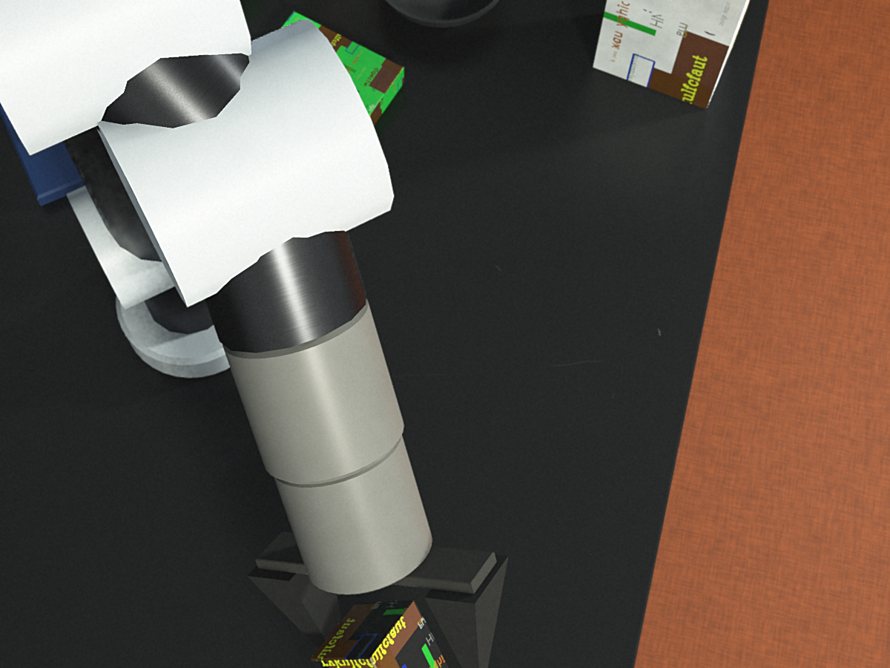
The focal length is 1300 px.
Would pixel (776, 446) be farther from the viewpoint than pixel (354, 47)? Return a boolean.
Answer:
true
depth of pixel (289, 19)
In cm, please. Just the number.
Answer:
109.6
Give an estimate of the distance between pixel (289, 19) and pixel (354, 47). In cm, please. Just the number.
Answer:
6.1
